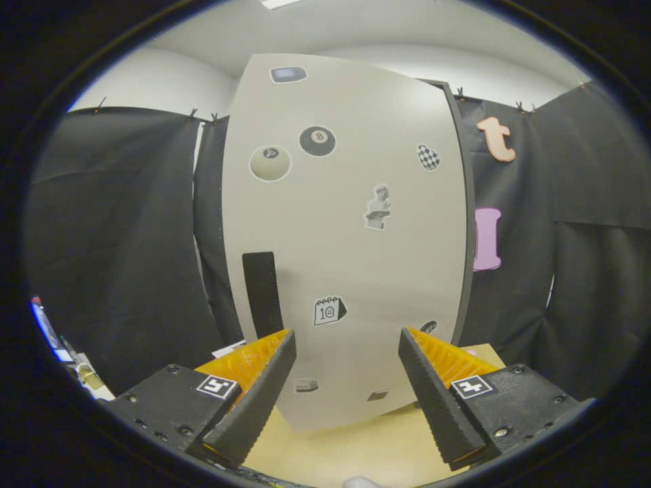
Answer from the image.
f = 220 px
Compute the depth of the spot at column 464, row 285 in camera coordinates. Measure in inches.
13.4 inches
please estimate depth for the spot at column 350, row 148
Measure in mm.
232 millimetres
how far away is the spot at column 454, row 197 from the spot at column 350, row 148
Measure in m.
0.200 metres
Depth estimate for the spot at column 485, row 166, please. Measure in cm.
76.5 centimetres
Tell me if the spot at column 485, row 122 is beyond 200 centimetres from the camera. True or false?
false
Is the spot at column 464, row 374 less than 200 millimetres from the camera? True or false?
true
